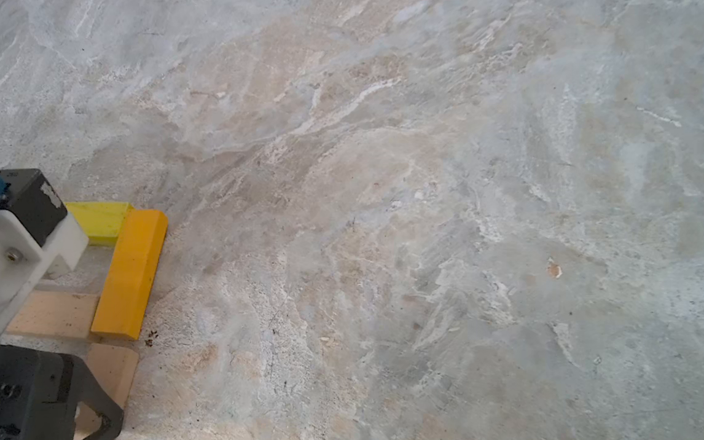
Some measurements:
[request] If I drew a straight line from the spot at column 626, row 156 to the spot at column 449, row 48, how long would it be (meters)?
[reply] about 0.150 meters
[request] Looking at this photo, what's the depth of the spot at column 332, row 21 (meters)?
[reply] about 0.409 meters
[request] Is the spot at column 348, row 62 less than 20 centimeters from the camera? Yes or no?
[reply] no
